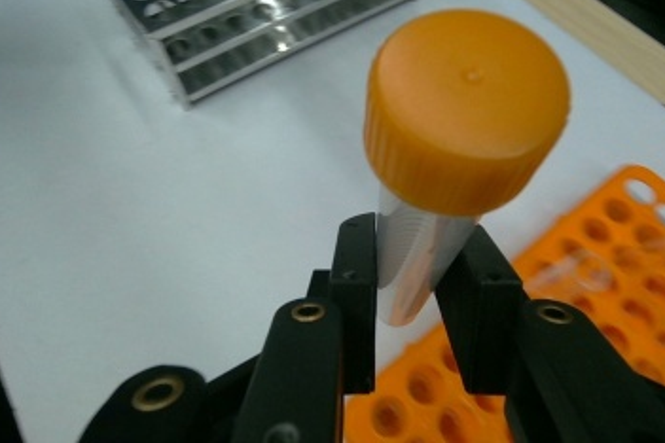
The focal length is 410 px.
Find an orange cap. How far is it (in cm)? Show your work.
Pixel: (467, 110)
Edge pixels: (366, 103), (566, 122)
Size in the image = sqrt((566 - 366)^2 + (122 - 103)^2) = 201 px
True size ≈ 2.1 cm
Depth = focal length * true size / size in the image = 410 * 2.1 / 201 = 4.3 cm
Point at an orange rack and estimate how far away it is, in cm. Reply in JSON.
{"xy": [628, 273], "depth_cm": 22.7}
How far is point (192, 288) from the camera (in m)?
0.262
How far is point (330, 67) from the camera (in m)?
0.352
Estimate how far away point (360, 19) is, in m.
0.380
